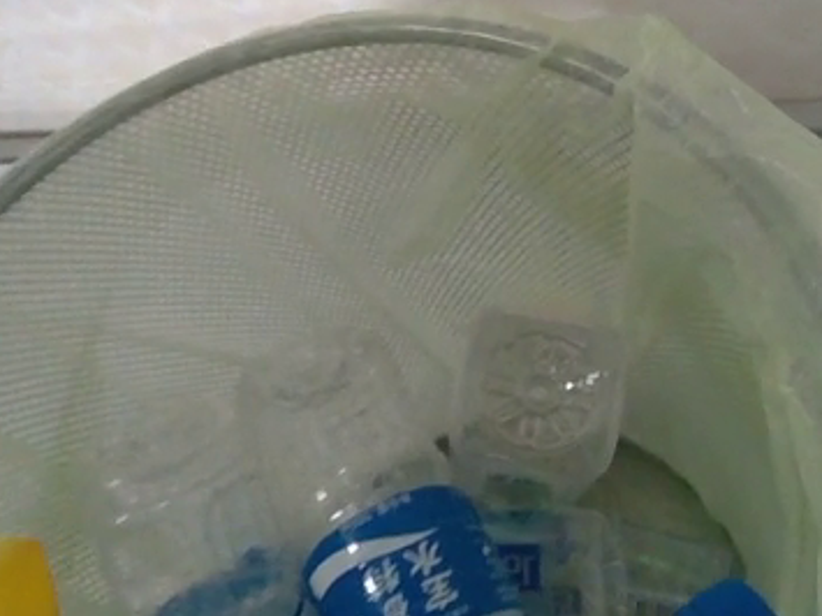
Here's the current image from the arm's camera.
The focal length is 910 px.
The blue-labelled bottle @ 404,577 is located 0.20 m from the end effector's fingertips.
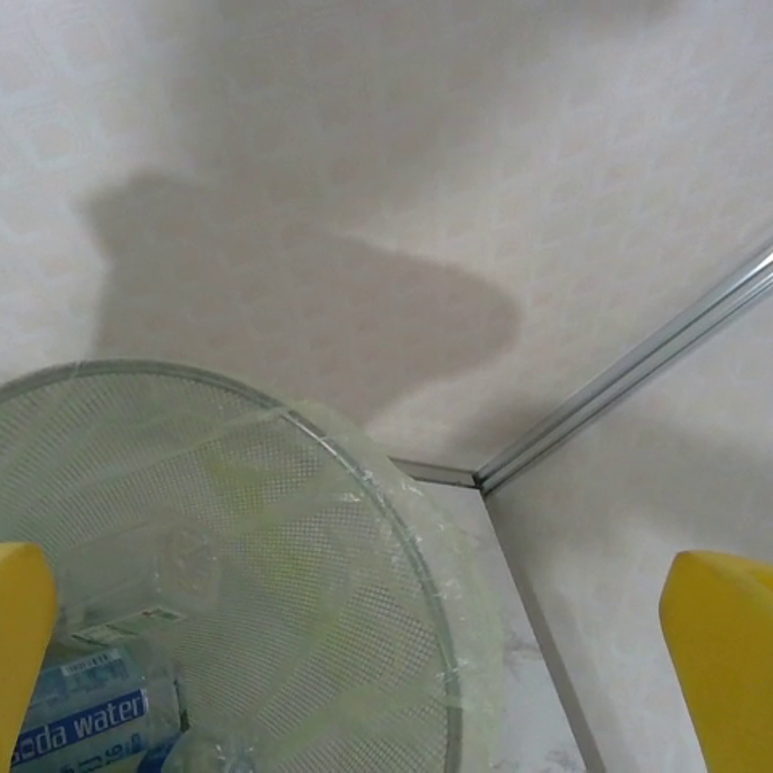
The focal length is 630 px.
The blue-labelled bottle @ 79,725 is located 0.34 m from the end effector's fingertips.
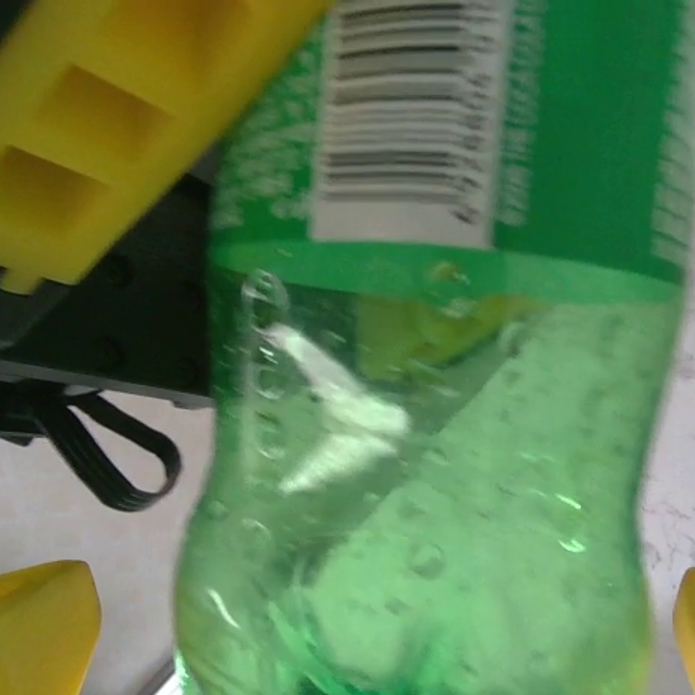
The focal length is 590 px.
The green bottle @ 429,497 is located 0.03 m from the end effector's fingertips.
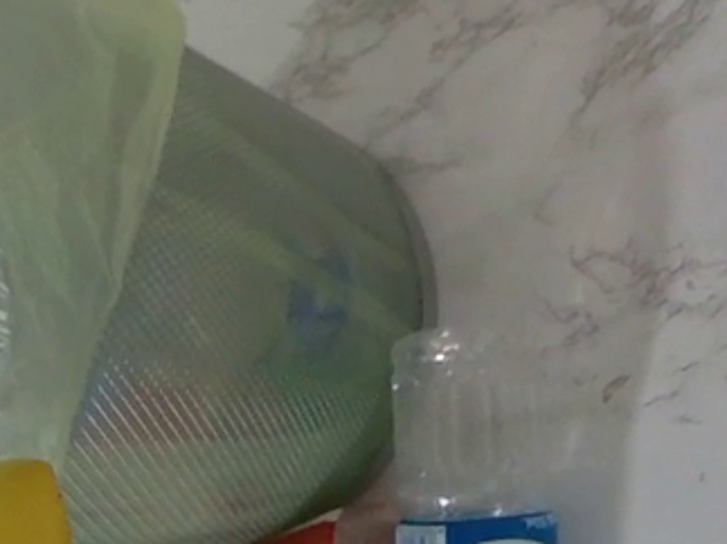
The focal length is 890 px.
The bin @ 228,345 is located 0.22 m from the end effector's fingertips.
